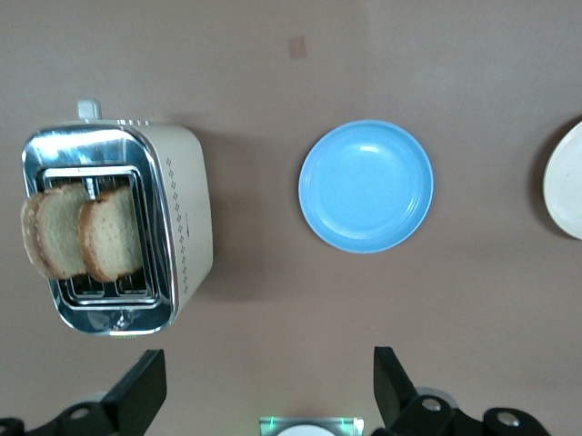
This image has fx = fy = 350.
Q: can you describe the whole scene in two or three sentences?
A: a shiny toaster holding bread sits on the left of a plain beige-grey surface, with a bright blue plate near the middle. part of a white round item is cut off at the right edge. two black gripper fingers reach in from the bottom, with a pale, greenish-edged object between them.
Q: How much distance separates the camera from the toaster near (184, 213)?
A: 43 centimetres.
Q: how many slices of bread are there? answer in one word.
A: two
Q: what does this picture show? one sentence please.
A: it's a top-down view of a metal and cream toaster with bread in it, a blue plate and part of a white round dish, with dark gripper fingers at the bottom edge.
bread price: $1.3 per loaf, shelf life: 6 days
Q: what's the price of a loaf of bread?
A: a loaf of bread costs $1.3.
